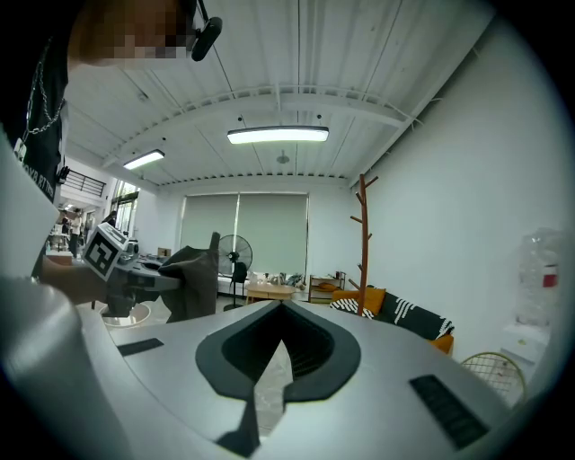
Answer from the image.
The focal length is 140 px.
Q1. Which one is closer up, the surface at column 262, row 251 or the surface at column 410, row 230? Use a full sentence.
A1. Checking the surface at column 262, row 251 against the surface at column 410, row 230, the one with less depth is the surface at column 410, row 230.

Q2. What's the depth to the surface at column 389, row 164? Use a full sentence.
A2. The surface at column 389, row 164 has a depth from the camera of 1.70 meters.

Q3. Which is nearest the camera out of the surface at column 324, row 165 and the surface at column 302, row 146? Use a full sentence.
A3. Measured from the camera, the closer of the surface at column 324, row 165 and the surface at column 302, row 146 is the surface at column 302, row 146.

